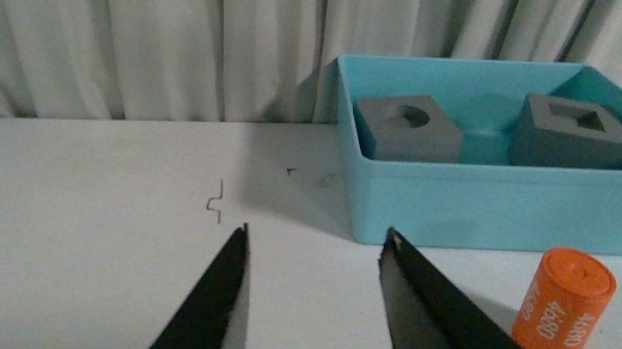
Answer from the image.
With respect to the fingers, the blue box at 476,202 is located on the right.
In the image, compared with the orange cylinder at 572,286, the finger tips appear higher.
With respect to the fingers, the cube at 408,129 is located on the right.
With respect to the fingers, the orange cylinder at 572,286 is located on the right.
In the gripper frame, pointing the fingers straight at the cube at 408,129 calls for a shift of 13.9 cm to the right and 17.1 cm down.
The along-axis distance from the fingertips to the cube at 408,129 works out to 34.2 cm.
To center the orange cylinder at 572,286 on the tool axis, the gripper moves 19.9 cm to the right and 17.9 cm down.
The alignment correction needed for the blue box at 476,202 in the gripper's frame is 18.0 cm to the right and 19.5 cm down.
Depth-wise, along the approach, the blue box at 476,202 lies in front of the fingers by 25.4 cm.
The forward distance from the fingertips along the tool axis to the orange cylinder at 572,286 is 14.5 cm.
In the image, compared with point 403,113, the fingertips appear lower.
